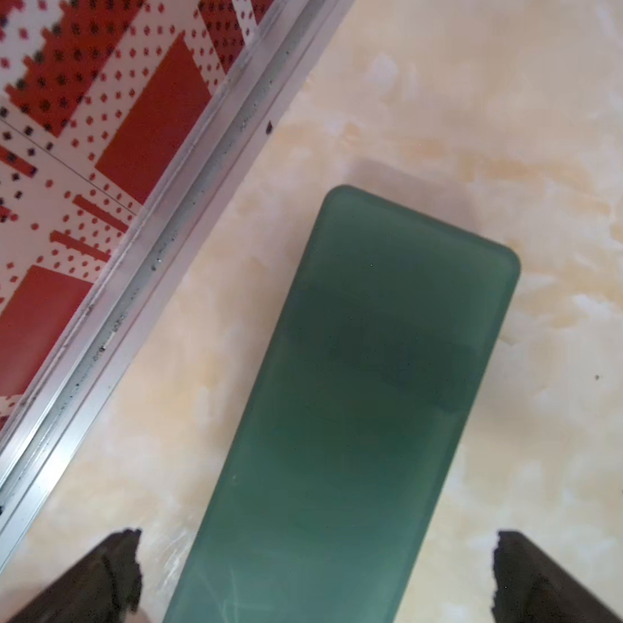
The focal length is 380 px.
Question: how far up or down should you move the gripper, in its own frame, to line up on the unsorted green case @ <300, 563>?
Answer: down by 0.027 meters

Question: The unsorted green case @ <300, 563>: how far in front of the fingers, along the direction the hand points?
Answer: 0.015 meters

